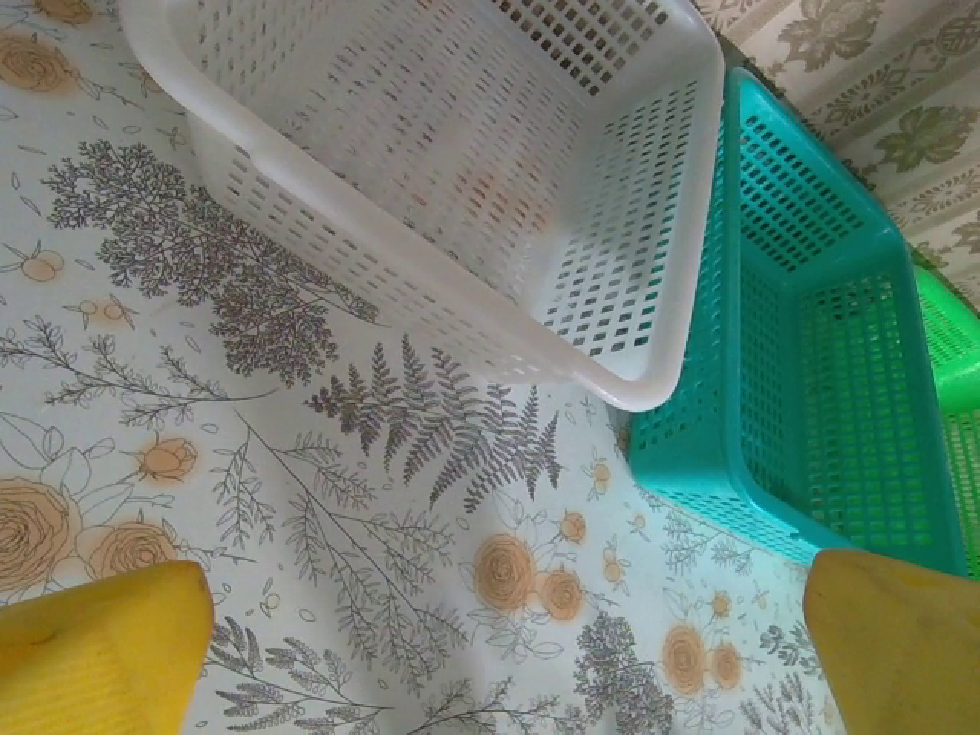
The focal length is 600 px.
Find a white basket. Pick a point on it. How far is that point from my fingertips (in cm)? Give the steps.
Where the fingertips would meet: at (506, 586), depth: about 9.4 cm
White basket: at (522, 144), depth: about 43.1 cm
Forward = object depth - fingertip depth = 43.1 - 9.4 = 33.7 cm
Right of the fingertips: about 1.8 cm
Down from the fingertips: about -19.7 cm
Total distance = sqrt(forward^2 + right^2 + down^2) = sqrt(33.7^2 + 1.8^2 + (-19.7)^2) = 39.1 cm
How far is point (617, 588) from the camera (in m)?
0.362
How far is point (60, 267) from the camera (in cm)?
24.5
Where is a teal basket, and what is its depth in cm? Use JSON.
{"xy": [798, 435], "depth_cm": 51.8}
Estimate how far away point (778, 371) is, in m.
0.545
